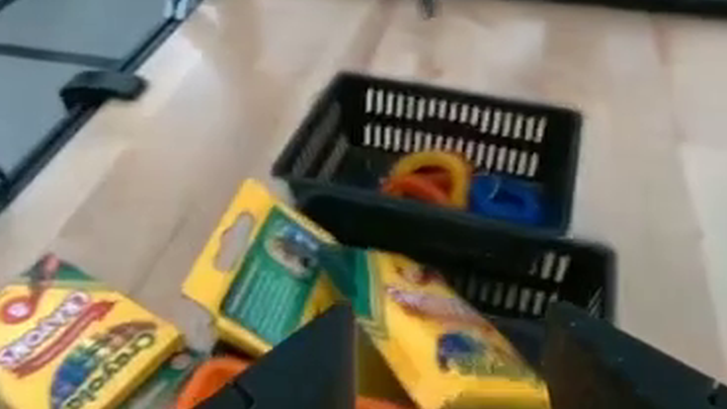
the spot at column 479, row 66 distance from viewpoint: 53 cm
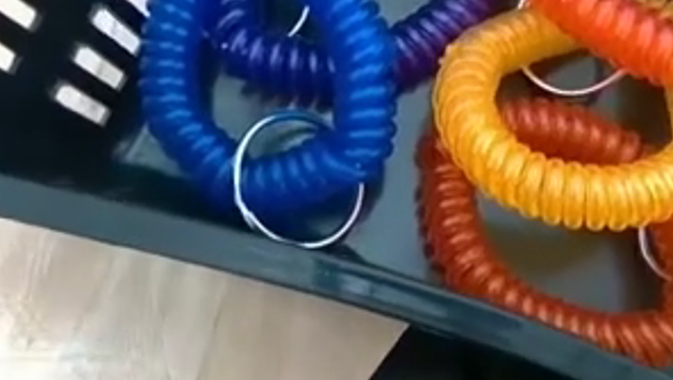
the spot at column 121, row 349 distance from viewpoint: 13 cm
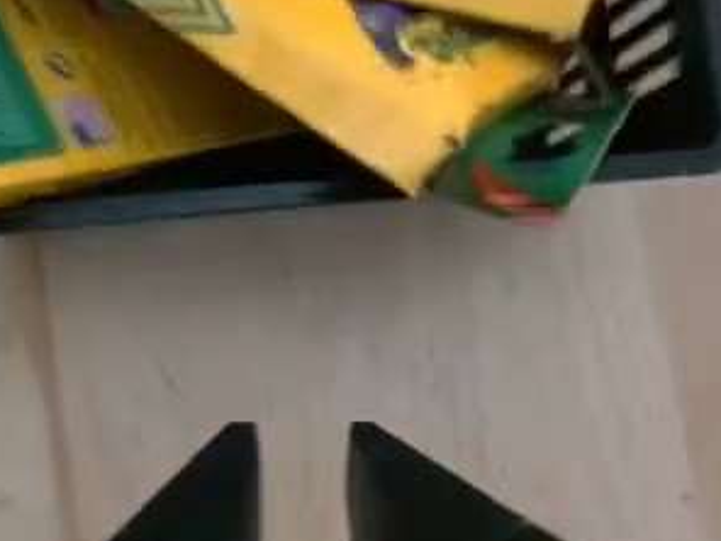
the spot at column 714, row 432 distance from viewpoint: 20 cm
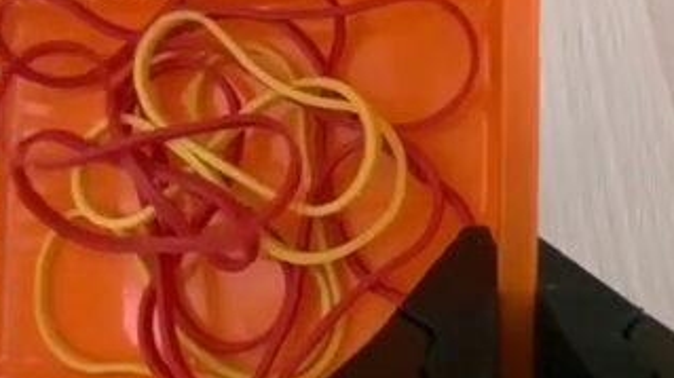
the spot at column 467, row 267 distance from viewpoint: 9 cm
